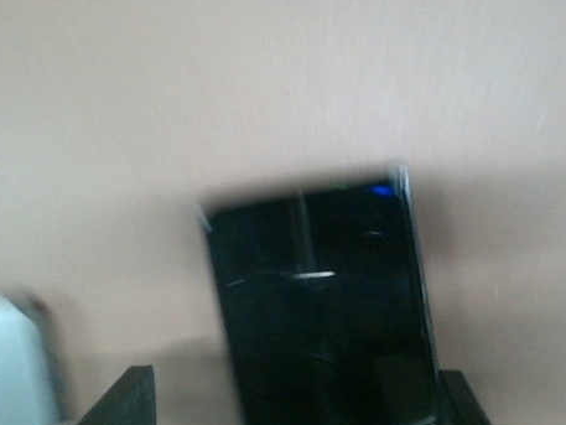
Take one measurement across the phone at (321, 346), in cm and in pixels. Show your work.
Real size ≈ 7.1 cm
Endpoints: (231, 361), (432, 329)
Size in the image = √((432 - 231)² + (361 - 329)²) = 204 px
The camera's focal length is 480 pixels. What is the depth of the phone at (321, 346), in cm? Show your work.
Depth = focal length × real size / size in the image = 480 × 7.1 / 204 = 16.7 cm
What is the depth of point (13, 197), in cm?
18.5
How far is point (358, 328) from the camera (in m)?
0.16
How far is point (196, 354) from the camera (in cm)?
18.2
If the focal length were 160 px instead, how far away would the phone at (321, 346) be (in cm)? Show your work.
Depth = focal length × real size / size in the image = 160 × 7.1 / 204 = 5.6 cm
